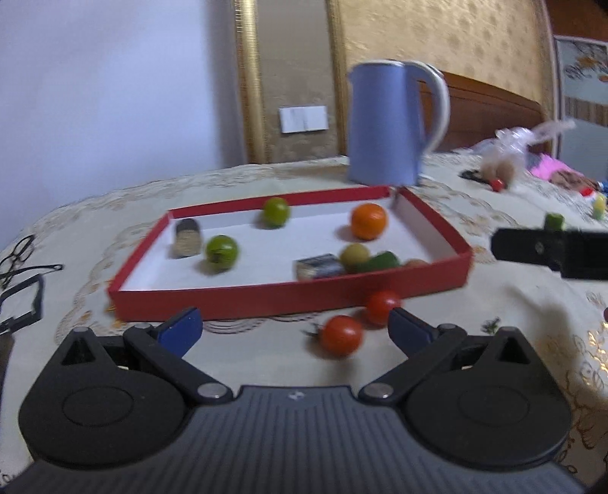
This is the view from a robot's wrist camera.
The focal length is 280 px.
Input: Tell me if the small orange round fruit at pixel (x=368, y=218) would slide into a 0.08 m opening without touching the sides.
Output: Yes
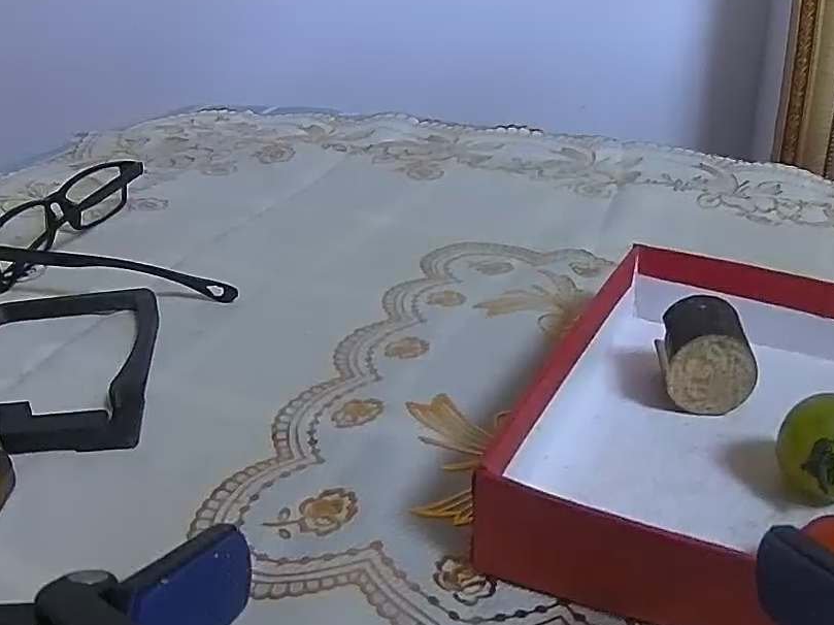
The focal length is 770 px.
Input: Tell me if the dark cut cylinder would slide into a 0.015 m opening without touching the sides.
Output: No
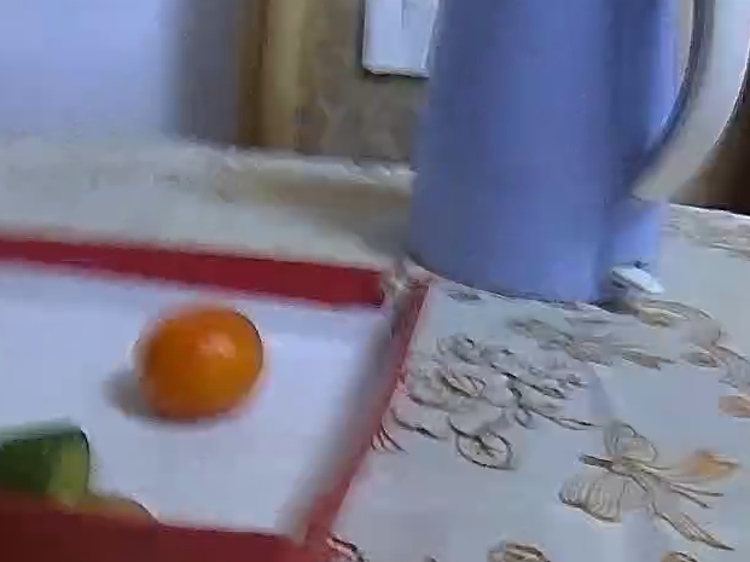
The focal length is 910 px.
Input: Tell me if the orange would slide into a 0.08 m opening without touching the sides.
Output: Yes
